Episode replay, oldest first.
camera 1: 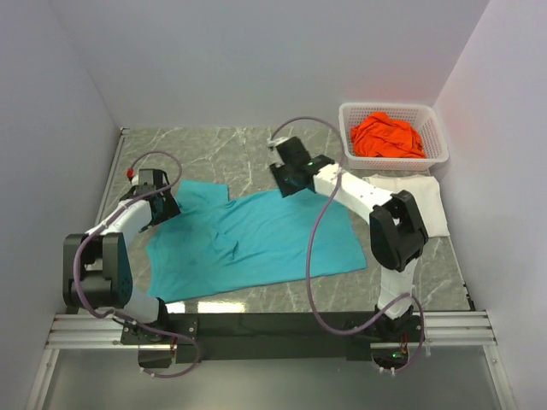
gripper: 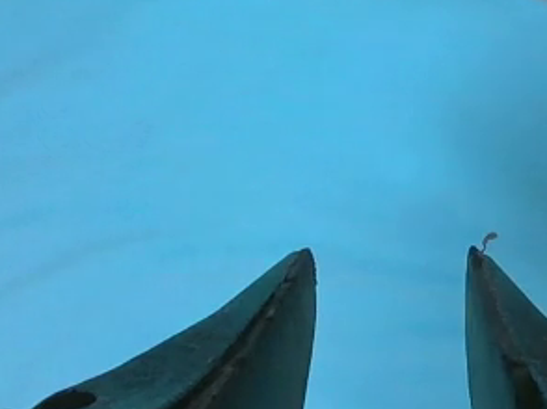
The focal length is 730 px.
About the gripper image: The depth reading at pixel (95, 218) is 0.251 meters.
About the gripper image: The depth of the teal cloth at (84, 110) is 0.242 meters.
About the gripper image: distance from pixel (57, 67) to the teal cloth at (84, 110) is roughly 0.015 meters
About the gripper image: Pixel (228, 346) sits 0.099 meters from the camera.
